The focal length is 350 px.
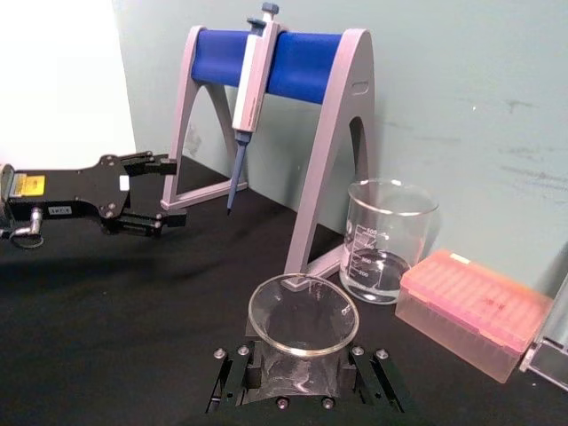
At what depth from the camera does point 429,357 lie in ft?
1.07

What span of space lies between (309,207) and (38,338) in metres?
0.29

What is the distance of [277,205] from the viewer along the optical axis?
60.9 centimetres

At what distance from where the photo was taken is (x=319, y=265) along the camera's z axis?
0.43 metres

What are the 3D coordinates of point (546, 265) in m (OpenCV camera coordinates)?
(0.260, 0.052, 0.340)

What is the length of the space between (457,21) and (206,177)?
1.686 ft

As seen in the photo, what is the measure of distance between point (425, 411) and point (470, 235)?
0.647ft

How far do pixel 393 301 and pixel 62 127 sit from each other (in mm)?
936

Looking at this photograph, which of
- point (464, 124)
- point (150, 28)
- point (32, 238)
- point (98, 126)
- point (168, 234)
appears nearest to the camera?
point (32, 238)

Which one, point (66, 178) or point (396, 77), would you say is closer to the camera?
point (66, 178)

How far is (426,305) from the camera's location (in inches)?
13.43

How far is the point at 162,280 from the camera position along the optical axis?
408 millimetres

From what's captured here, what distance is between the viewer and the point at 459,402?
286mm

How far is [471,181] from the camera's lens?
370 millimetres

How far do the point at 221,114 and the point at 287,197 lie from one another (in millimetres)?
179

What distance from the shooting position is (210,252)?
0.47 m

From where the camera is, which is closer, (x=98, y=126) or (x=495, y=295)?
(x=495, y=295)

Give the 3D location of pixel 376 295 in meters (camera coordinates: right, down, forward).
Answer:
(0.104, 0.091, 0.384)

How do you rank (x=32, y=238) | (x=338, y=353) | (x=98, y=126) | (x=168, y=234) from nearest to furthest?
(x=338, y=353) < (x=32, y=238) < (x=168, y=234) < (x=98, y=126)

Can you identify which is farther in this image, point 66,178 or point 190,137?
point 190,137

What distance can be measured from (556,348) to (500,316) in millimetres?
86

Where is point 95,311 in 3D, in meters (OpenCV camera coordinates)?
(-0.192, 0.101, 0.358)

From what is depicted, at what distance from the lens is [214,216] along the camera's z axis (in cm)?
56.2
